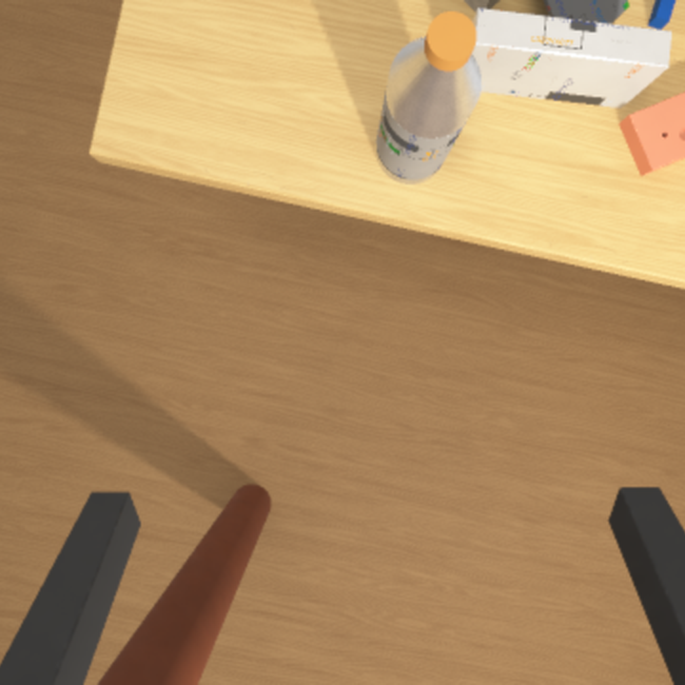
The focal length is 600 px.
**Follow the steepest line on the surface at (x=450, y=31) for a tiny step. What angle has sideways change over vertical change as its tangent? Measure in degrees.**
about 90 deg

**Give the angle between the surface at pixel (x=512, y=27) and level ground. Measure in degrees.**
about 0 deg

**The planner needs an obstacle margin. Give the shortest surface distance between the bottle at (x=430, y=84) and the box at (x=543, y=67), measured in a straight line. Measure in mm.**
about 37 millimetres

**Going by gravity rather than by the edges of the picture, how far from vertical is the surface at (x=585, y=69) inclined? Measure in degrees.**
about 0 deg

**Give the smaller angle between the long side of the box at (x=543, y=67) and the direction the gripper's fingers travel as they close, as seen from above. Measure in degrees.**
about 7 deg

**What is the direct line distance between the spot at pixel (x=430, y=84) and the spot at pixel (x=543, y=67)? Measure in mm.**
about 171 millimetres

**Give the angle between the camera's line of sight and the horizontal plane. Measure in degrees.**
about 89 deg

